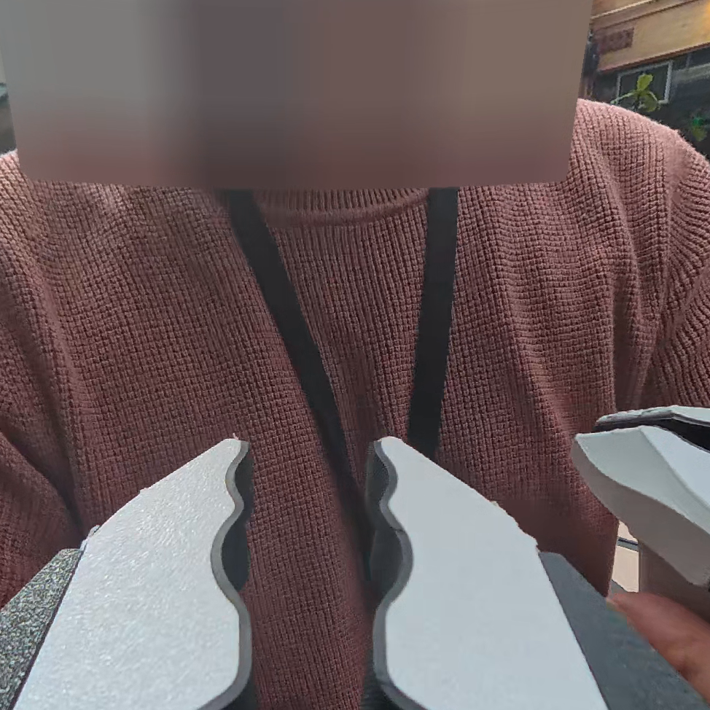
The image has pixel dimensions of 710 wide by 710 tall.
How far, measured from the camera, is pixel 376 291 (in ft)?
1.04

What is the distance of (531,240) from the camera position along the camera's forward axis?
335 mm

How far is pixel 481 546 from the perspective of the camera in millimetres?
92

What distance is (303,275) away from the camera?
313 mm

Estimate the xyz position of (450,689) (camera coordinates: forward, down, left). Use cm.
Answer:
(6.5, 4.1, -1.2)

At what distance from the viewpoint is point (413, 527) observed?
95 millimetres

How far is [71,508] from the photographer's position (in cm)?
25.4

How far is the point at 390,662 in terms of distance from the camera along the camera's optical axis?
0.07 meters

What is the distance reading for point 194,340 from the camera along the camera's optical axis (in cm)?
28.3

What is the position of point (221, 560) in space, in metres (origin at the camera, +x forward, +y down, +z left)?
(0.086, 0.033, 0.021)

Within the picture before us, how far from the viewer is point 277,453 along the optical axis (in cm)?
28.3
